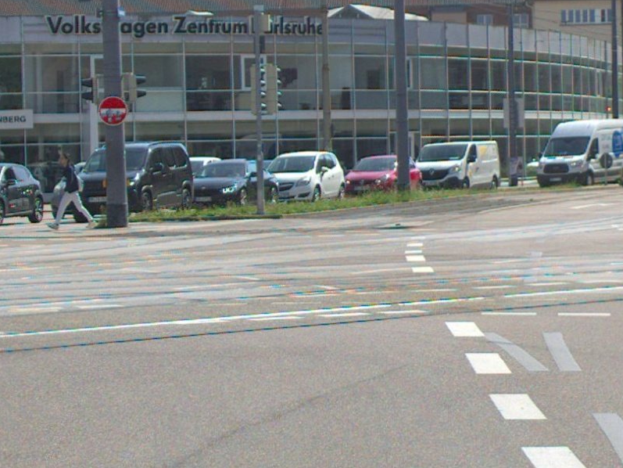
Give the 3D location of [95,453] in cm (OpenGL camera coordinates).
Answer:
(-114, -115, -1418)

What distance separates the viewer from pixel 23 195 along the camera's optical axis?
2473 inches

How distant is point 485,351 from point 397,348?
0.70m

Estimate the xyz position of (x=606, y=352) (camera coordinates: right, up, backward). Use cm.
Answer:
(225, -90, -2042)

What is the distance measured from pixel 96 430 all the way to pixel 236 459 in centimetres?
161

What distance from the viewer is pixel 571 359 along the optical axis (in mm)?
19976

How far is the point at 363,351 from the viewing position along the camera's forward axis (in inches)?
803

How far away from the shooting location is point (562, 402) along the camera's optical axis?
669 inches

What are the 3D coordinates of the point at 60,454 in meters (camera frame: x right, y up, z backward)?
(-1.32, -1.15, -14.14)

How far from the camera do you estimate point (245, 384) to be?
59.2ft

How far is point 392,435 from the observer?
49.7 feet

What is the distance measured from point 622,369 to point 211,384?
3.15 metres

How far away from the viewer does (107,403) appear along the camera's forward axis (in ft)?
55.4

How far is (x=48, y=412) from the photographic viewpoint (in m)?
16.4

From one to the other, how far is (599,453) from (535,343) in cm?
675

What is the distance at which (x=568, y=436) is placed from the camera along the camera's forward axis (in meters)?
15.1

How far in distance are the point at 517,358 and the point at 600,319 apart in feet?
12.0
